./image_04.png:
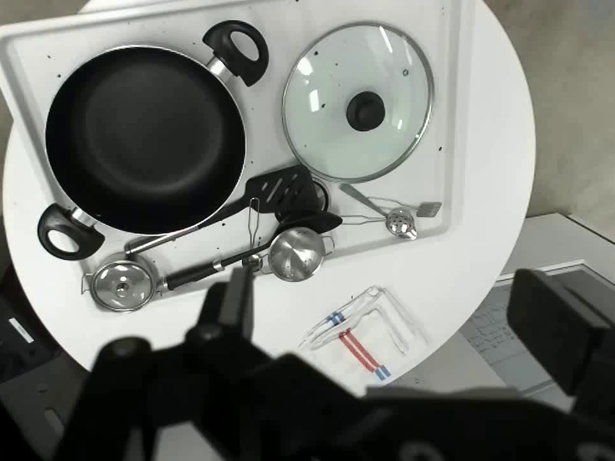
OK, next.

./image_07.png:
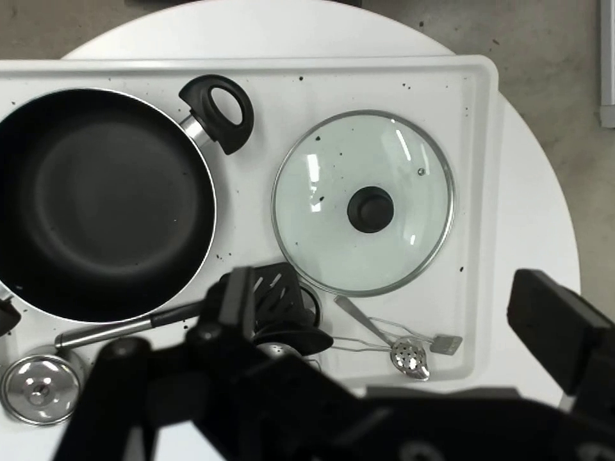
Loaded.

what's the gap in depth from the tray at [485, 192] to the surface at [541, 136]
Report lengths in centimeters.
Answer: About 90.5 centimetres.
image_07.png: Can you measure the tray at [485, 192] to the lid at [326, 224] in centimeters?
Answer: About 22.4 centimetres.
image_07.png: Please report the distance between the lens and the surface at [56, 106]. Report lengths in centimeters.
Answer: About 49.7 centimetres.
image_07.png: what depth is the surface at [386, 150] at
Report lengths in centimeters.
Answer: About 63.4 centimetres.
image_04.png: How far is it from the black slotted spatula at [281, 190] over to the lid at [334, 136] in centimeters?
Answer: About 12.1 centimetres.
